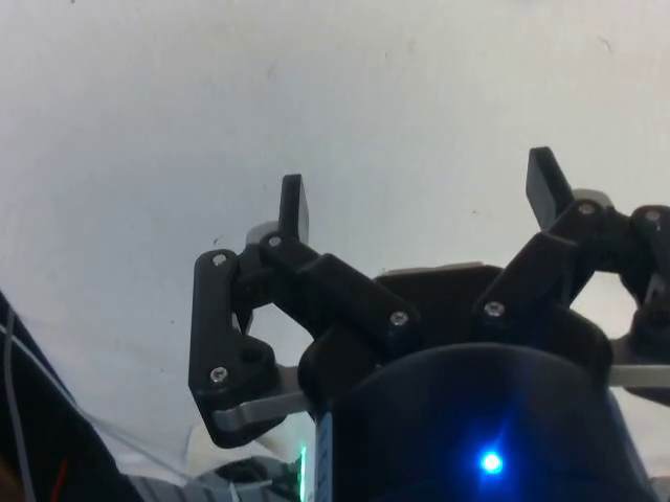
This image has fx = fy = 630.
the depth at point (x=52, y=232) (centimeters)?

Point (x=52, y=232) appears at a camera distance of 57.2 centimeters.

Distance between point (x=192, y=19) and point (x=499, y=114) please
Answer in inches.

The estimated distance from point (x=499, y=114) to point (x=192, y=19) is 9.0 inches.

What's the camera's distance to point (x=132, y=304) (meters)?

Looking through the camera, point (x=132, y=304) is about 0.636 meters away.

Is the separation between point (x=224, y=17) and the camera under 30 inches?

yes

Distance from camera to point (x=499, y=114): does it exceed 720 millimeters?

no

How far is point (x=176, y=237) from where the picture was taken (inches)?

Along the camera's viewing axis, point (x=176, y=237) is 22.5 inches out.

